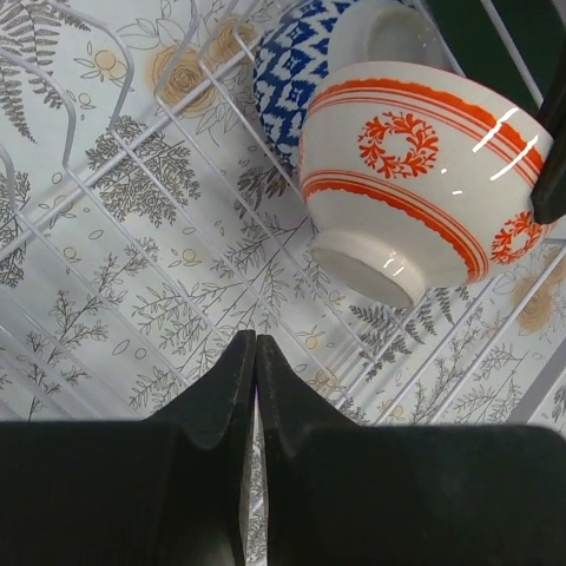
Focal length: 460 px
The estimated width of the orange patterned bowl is 8.2 cm.
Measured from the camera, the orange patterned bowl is 15.1 cm away.
